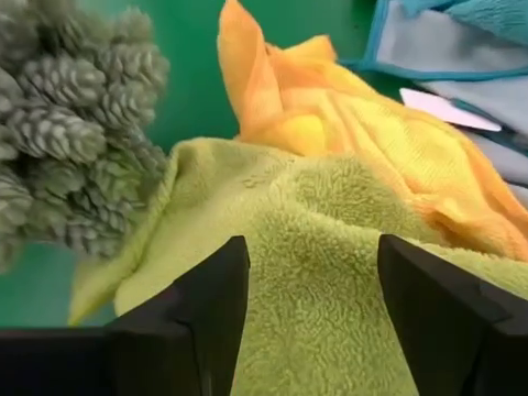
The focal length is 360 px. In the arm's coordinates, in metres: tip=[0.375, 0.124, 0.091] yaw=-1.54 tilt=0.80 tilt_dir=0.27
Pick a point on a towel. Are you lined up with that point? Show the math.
Towel: at (311, 208)
Where the gripper would land if lowered straight down: (316, 265)
Gap right in the picture ≈ -0.001 m
Gap up in the picture ≈ 0.021 m
Picture right, in the arm's axes = (cos(yaw), sin(yaw)) = (cos(-1.54), sin(-1.54)) = (0.031, -1.000)
Picture up, in the arm's axes = (-sin(yaw), cos(yaw)) = (1.000, 0.031)
Move = gap right · picture right + gap up · picture up = -0.001 · (0.031, -1.000) + 0.021 · (1.000, 0.031) = (0.021, 0.002) m
Target = tip + move = (0.375, 0.124) + (0.021, 0.002) = (0.396, 0.126) m
Length of the move = √(0.021² + 0.002²) = 0.021 m
Lined up (within 0.02 m)? 0.021 ≥ 0.02, so no
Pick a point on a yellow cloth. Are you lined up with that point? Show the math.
Yellow cloth: at (311, 111)
Where the gripper would land if lowered straight down: (316, 265)
Gap right in the picture ≈ -0.003 m
Gap up in the picture ≈ 0.086 m
Picture right, in the arm's axes = (cos(yaw), sin(yaw)) = (cos(-1.54), sin(-1.54)) = (0.031, -1.000)
Picture up, in the arm's axes = (-sin(yaw), cos(yaw)) = (1.000, 0.031)
Move = gap right · picture right + gap up · picture up = -0.003 · (0.031, -1.000) + 0.086 · (1.000, 0.031) = (0.086, 0.006) m
Target = tip + move = (0.375, 0.124) + (0.086, 0.006) = (0.461, 0.130) m
Length of the move = √(0.086² + 0.006²) = 0.086 m
Lined up (within 0.02 m)? 0.086 ≥ 0.02, so no
